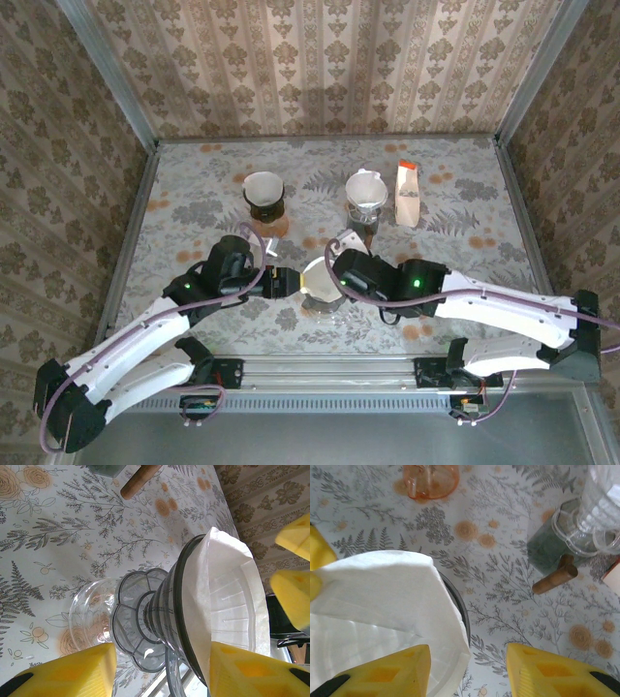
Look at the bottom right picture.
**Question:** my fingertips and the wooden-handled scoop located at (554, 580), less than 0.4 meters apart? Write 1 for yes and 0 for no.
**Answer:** 1

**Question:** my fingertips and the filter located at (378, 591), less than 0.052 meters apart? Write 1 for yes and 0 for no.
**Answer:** 0

